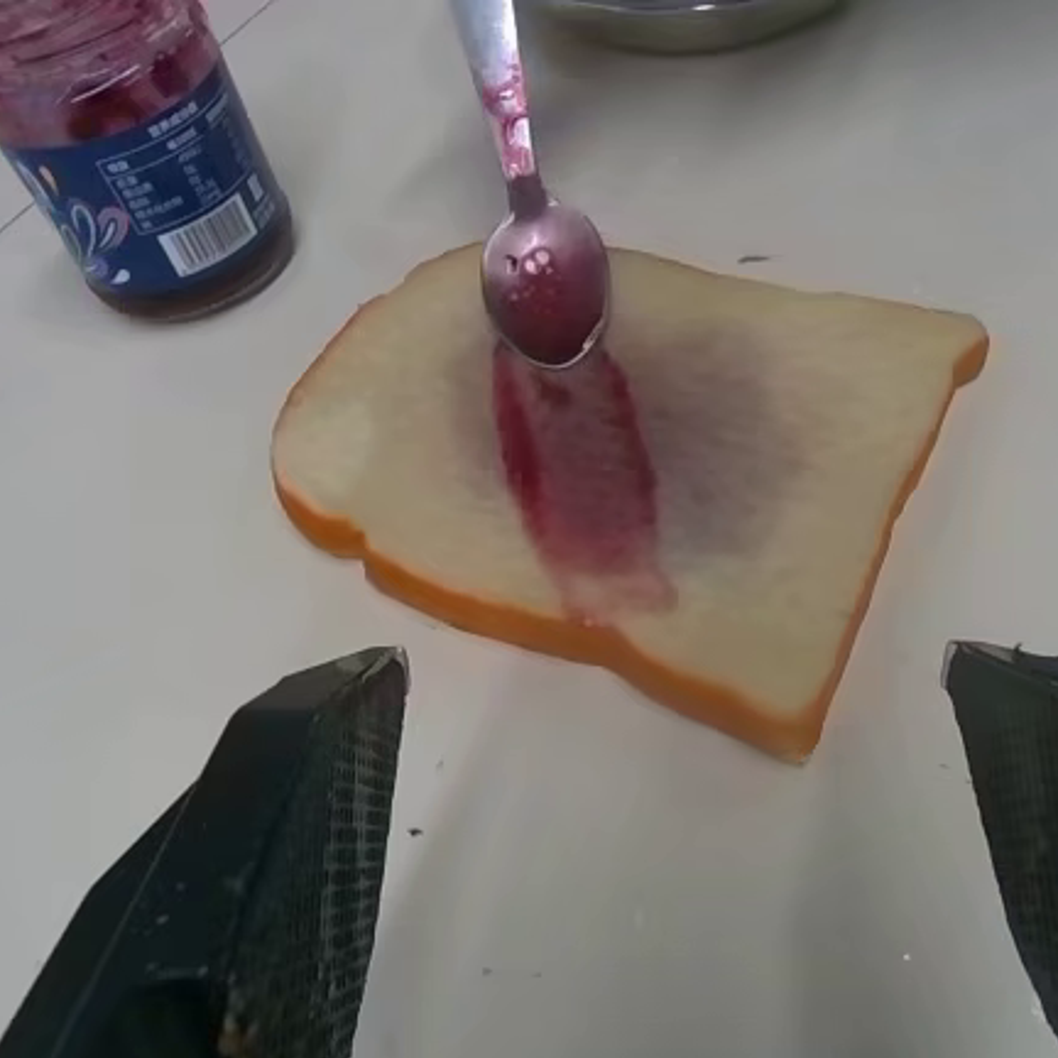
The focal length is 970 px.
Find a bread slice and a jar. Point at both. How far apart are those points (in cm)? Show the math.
Bread slice: pixel (667, 515), depth ≈ 18.2 cm
Jar: pixel (106, 99), depth ≈ 20.6 cm
Gap across the image ≈ 15.0 cm
Depth gap = 20.6 − 18.2 = 2.4 cm
Straight-line distance = √(gap across the image² + depth gap²) = √(15.0² + 2.4²) = 15.2 cm
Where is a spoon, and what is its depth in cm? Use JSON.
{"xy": [542, 263], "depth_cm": 19.7}
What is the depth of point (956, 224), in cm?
23.6
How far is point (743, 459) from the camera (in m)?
0.188
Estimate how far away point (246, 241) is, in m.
0.245
